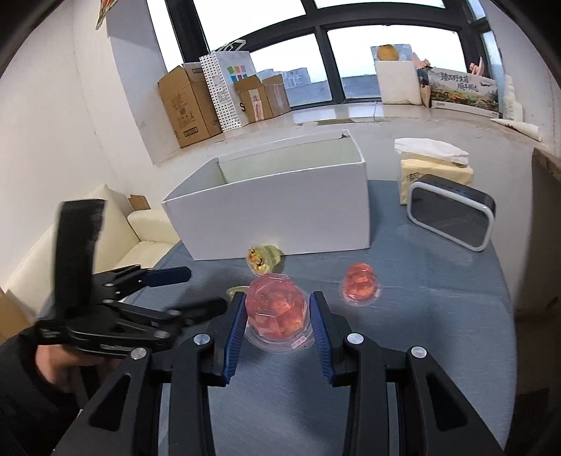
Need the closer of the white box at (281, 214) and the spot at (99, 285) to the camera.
The spot at (99, 285)
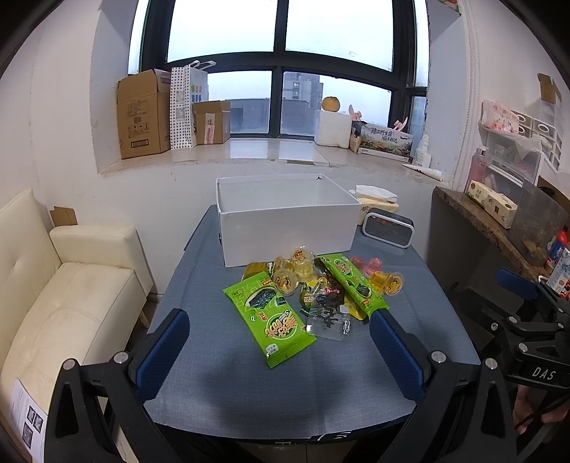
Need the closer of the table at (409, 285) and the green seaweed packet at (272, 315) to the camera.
The green seaweed packet
